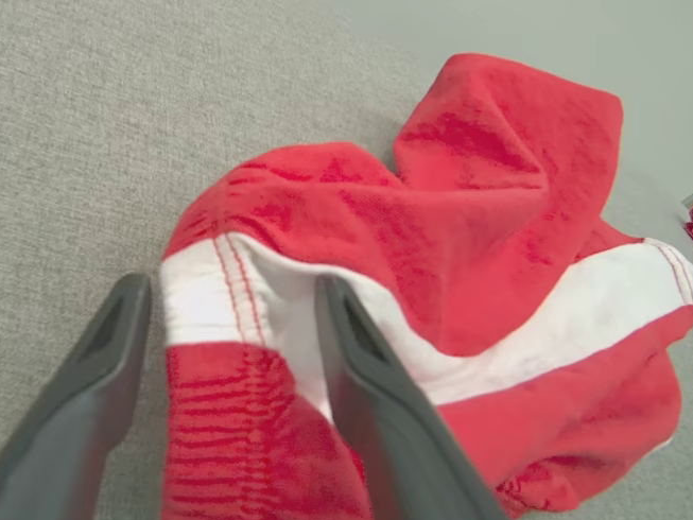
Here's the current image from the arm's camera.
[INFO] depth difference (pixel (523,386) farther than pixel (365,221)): 5.7cm
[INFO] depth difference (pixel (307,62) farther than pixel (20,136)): 14.5cm
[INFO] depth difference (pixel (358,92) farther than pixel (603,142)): 4.0cm
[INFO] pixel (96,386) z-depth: 7.0cm
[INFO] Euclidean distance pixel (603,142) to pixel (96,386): 25.5cm
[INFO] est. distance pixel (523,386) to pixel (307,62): 20.3cm
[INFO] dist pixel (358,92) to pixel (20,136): 19.9cm
